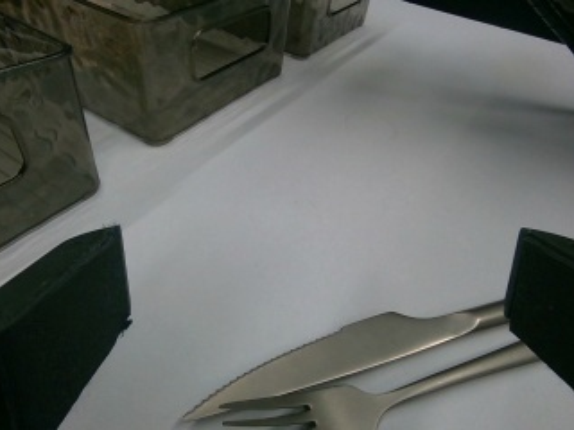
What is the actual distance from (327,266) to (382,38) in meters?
0.333

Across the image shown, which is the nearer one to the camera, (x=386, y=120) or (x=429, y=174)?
(x=429, y=174)

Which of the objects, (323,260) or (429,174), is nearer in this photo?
(323,260)

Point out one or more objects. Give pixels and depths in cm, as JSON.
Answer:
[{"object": "metal knife", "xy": [350, 348], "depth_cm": 16.7}, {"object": "metal fork", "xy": [323, 409], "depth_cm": 14.7}]

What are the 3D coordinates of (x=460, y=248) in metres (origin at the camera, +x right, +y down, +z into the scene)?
(0.097, 0.019, 0.219)

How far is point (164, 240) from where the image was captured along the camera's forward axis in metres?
0.196

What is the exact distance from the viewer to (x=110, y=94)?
23.8cm

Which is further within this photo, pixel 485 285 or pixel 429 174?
pixel 429 174

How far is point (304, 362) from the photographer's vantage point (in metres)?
0.160

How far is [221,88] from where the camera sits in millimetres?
271

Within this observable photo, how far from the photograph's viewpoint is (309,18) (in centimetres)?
33.8

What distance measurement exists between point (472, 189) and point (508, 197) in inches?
0.93

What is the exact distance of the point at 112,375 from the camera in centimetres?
14.7

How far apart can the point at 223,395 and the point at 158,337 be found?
0.036 m

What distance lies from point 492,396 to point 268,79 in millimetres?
269

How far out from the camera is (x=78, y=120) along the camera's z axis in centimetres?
18.0

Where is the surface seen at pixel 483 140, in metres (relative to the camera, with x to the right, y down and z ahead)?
(0.154, -0.058, 0.306)

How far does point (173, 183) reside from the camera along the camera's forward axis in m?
0.226
